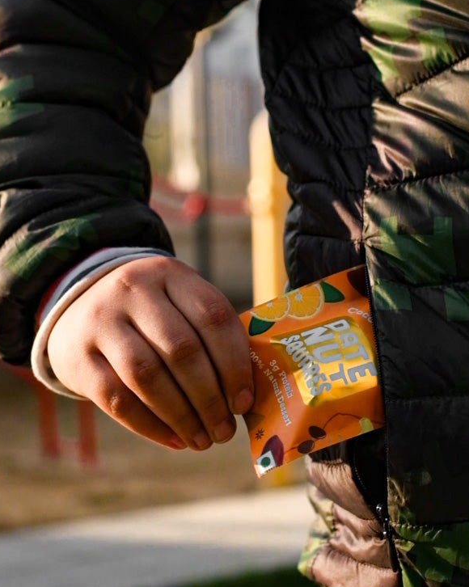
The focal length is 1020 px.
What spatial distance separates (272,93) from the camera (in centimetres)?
119

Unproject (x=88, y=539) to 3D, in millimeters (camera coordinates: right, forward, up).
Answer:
(-587, 4133, -991)

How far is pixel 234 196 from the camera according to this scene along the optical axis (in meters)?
13.7

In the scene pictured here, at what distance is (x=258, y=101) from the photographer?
13783 mm

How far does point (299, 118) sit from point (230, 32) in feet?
40.4

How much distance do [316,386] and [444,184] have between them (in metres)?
0.24

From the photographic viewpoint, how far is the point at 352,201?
106 centimetres

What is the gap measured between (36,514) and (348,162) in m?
4.53

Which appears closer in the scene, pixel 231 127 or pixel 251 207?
pixel 251 207

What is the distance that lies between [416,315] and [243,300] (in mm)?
11141

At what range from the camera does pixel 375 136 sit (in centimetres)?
105

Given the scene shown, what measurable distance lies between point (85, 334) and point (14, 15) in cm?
40

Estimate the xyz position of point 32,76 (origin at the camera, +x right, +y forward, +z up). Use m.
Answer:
(-0.22, 1.11, 0.23)

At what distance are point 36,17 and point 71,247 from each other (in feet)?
0.92

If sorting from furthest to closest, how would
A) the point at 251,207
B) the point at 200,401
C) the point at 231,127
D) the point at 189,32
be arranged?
the point at 231,127 > the point at 251,207 > the point at 189,32 > the point at 200,401

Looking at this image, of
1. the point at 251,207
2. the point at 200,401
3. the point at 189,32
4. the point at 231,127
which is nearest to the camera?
the point at 200,401

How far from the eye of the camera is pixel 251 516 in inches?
178

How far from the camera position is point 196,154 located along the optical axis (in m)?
13.4

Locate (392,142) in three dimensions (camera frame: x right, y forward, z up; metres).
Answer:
(0.16, 1.03, 0.15)

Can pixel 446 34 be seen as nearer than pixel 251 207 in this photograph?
Yes

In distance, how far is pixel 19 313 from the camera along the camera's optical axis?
3.56ft

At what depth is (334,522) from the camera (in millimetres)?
1121

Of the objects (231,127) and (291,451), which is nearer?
(291,451)
